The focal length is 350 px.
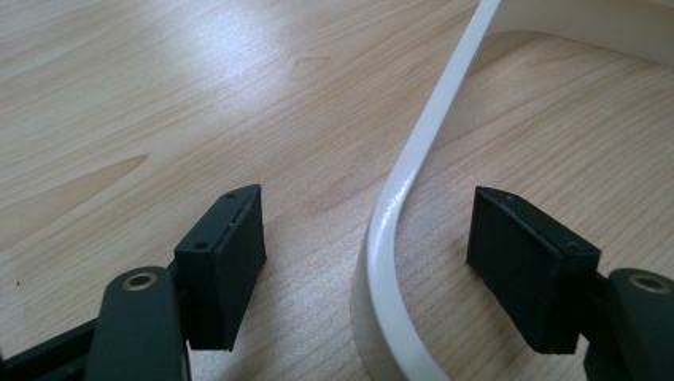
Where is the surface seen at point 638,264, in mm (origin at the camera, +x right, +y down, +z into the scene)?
(93, 23, 106)

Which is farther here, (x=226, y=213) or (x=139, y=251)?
(x=139, y=251)

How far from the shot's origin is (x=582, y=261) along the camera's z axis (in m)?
0.062

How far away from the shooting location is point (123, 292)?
0.197 ft

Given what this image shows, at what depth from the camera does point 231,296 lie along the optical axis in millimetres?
71

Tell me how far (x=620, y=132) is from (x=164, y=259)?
0.169m

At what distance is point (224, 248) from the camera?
0.067 m

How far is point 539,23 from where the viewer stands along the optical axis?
158mm

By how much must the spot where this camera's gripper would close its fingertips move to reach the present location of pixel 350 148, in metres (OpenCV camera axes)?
(-0.005, -0.023, 0.013)

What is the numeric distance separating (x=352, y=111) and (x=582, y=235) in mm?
90

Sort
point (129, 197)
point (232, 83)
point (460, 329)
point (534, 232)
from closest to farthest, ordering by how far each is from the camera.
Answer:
point (534, 232) → point (460, 329) → point (129, 197) → point (232, 83)

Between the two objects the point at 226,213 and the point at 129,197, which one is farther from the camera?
the point at 129,197

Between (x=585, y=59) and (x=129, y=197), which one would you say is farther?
(x=585, y=59)

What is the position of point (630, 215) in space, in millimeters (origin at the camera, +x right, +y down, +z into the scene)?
(97, 8, 113)

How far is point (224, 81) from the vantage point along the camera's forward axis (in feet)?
0.472

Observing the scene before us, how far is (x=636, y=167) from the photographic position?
0.123 meters

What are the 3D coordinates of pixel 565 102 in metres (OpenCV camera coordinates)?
(0.092, -0.036, 0.139)

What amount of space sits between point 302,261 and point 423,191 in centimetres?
4.7

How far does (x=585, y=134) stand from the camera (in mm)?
131

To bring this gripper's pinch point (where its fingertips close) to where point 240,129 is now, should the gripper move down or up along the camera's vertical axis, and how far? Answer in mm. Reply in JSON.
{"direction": "up", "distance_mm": 31}

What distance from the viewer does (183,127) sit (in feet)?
0.432

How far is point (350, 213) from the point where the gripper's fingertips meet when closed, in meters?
0.005

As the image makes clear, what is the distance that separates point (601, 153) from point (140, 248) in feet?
0.536

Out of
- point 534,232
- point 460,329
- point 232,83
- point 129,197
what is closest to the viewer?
point 534,232

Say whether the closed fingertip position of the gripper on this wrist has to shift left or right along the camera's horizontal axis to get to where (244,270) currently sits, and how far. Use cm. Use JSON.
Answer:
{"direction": "left", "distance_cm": 3.1}

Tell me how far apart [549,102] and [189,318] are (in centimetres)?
14.8

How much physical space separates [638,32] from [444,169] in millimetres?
112
